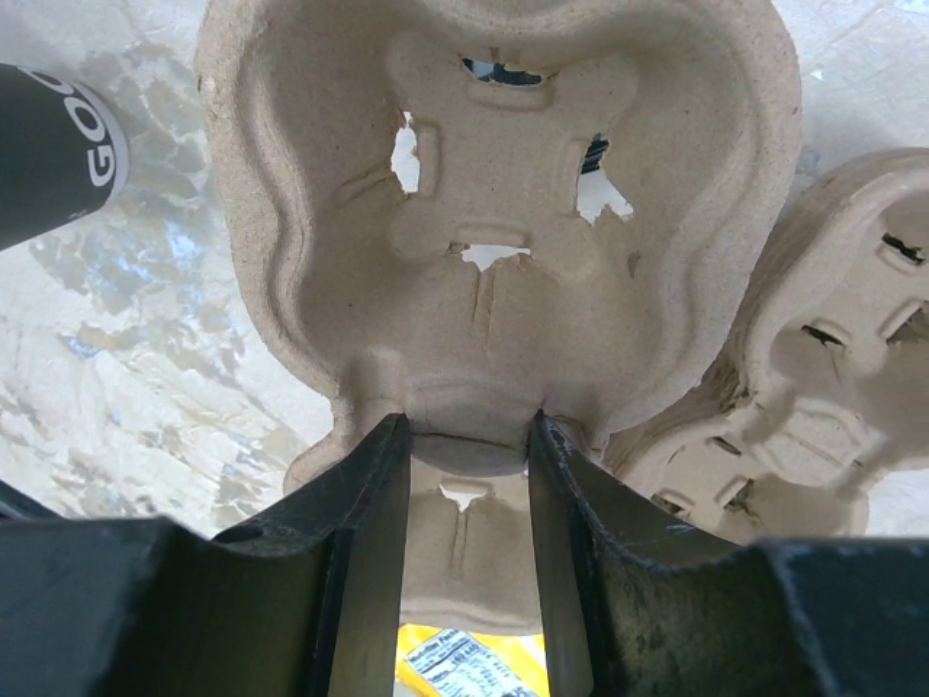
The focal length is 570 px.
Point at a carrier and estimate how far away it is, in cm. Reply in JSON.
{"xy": [494, 218], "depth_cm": 14.8}
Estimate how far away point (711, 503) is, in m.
0.289
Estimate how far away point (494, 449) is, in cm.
14.9
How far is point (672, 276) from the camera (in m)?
0.114
